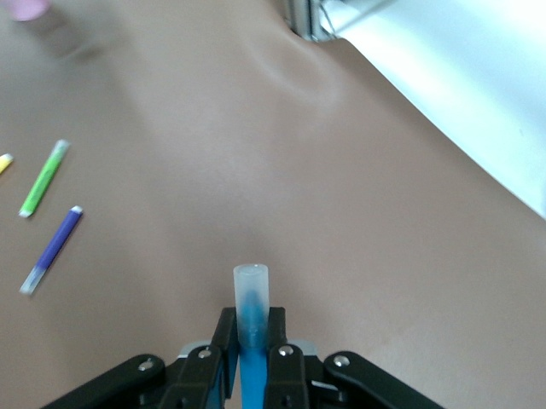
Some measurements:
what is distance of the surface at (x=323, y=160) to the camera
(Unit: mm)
458 millimetres
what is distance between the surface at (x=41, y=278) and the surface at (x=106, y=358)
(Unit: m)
0.157 metres
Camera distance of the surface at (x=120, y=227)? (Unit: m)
0.472 metres
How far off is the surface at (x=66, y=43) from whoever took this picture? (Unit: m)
0.640 metres
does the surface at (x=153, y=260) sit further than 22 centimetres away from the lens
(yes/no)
Yes
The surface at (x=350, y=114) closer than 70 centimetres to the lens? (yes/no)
Yes
